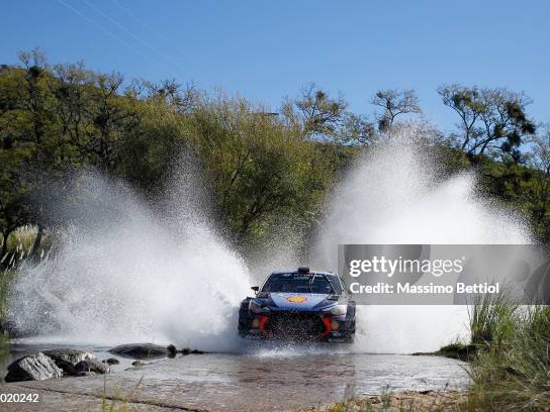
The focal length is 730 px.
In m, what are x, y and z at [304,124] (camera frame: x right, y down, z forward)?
(1.97, -5.36, 48.05)

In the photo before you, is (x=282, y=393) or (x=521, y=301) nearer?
(x=282, y=393)

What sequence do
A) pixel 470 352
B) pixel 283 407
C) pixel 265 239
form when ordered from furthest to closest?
pixel 265 239 → pixel 470 352 → pixel 283 407

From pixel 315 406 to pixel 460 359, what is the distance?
15.5 feet

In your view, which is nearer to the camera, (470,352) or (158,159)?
(470,352)

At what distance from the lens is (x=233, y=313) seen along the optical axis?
15.5 m

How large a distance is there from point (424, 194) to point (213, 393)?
21312 mm

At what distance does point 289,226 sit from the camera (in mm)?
39338

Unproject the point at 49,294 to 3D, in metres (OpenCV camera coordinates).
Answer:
(-6.95, 2.72, 22.49)

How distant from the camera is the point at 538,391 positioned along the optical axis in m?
6.23

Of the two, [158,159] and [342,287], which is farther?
[158,159]

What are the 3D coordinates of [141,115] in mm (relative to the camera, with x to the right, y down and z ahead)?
(-8339, -5634, 45489)

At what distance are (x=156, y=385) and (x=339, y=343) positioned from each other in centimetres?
526

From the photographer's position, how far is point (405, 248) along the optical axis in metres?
22.4

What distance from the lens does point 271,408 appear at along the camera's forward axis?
767 centimetres

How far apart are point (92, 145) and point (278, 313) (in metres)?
36.3

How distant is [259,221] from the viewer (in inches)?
1562

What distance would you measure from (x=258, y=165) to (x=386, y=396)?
3442cm

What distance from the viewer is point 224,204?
39.0 metres

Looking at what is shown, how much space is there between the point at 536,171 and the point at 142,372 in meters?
54.3

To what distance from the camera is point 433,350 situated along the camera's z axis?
555 inches

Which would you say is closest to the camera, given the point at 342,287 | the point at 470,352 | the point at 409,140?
the point at 470,352

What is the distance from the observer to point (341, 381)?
382 inches
